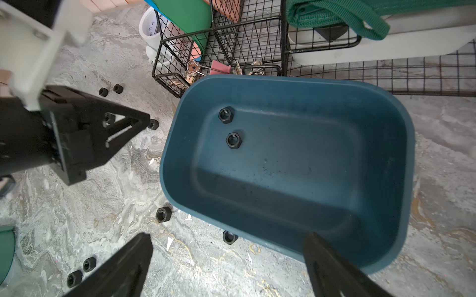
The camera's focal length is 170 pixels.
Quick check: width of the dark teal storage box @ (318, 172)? ~16.8 centimeters
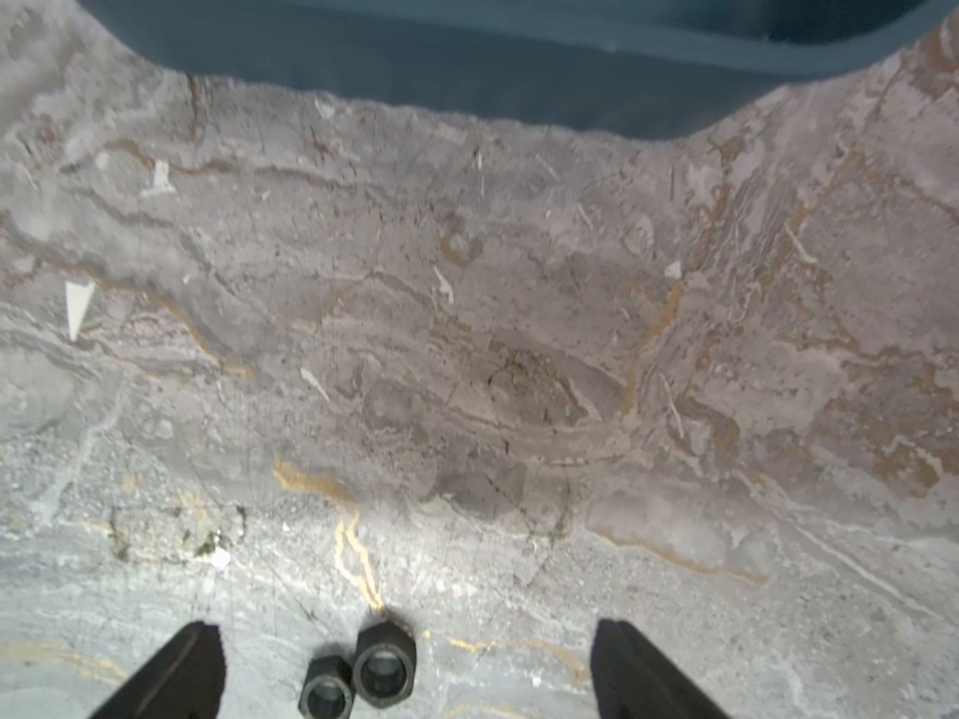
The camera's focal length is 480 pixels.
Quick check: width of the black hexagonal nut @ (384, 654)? ~2.1 centimeters
